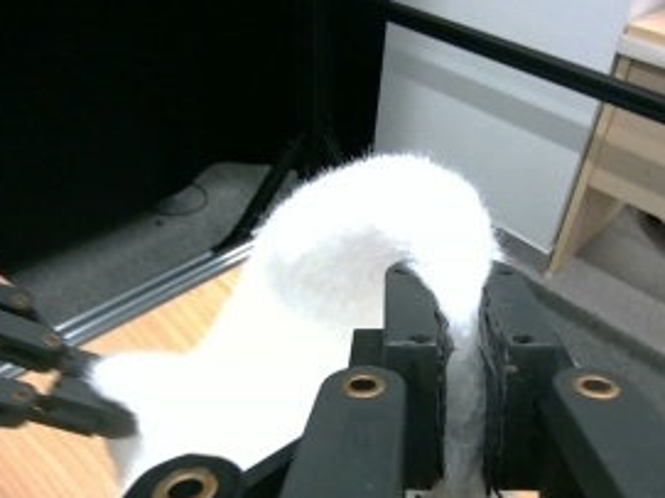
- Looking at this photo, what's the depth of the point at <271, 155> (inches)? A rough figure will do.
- 79 inches
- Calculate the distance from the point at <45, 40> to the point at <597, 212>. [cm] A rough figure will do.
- 153 centimeters
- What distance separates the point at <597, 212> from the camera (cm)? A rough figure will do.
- 157 centimeters
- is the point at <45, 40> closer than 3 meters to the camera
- yes
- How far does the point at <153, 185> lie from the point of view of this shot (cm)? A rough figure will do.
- 174 centimeters
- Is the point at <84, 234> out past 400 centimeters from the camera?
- no
